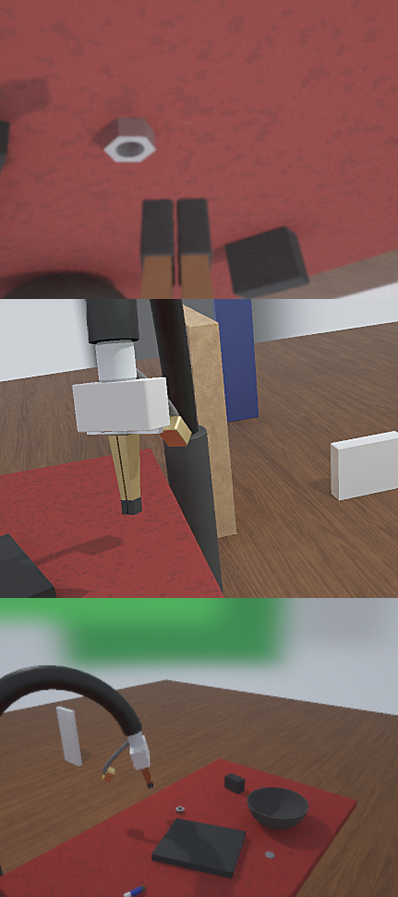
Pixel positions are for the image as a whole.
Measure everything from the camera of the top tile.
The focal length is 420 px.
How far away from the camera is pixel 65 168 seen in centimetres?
27.2

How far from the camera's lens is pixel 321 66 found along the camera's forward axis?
22.5 centimetres

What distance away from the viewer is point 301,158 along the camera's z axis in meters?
0.307

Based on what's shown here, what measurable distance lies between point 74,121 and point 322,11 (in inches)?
5.46

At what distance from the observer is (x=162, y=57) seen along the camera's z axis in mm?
201

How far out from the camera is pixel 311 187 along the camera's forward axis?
351mm

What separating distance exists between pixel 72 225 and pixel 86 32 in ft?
0.688

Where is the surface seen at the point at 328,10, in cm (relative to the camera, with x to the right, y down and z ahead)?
(5.8, -6.2, 19.3)

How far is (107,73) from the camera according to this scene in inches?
8.05

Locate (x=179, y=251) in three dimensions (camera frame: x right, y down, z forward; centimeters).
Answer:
(-0.5, 2.5, 10.4)

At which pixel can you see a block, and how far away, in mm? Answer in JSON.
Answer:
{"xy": [266, 263], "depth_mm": 410}

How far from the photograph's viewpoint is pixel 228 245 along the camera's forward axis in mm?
437

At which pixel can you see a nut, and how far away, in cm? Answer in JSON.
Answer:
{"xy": [129, 132], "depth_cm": 23.0}

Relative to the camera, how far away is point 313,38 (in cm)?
20.6
